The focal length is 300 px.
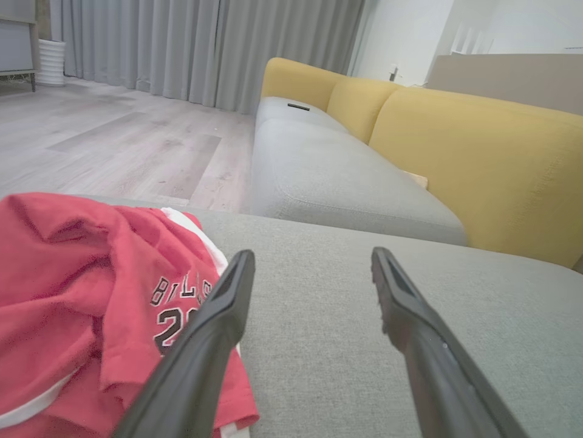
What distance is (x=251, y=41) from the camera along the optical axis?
3.33m

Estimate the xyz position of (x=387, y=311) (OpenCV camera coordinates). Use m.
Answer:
(0.028, 0.027, 0.083)

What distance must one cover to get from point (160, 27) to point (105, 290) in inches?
150.46

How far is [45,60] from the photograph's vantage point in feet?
8.27

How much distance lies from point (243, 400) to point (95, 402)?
82mm

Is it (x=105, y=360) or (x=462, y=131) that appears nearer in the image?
(x=105, y=360)

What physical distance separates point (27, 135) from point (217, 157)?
94.8 cm

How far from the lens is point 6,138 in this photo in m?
1.46

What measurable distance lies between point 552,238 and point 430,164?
0.47 meters

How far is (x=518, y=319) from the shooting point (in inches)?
13.49

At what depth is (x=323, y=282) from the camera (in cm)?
33.3

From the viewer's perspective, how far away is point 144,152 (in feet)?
5.55

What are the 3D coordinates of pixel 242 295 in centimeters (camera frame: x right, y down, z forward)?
(-1.5, 2.3, 8.8)

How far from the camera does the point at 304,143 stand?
3.475 ft

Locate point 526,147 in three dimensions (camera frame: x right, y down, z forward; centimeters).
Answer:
(59.5, -18.2, 70.8)

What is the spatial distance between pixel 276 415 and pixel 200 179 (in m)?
1.43

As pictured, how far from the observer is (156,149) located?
1.79 meters

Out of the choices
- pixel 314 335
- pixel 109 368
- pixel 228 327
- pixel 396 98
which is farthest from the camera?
pixel 396 98

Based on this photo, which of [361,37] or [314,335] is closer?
[314,335]

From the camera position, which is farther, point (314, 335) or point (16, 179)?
point (16, 179)

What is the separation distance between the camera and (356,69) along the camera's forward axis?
3208 millimetres

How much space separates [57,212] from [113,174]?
4.529ft

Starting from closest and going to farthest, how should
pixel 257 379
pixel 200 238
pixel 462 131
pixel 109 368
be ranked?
pixel 109 368 < pixel 257 379 < pixel 200 238 < pixel 462 131
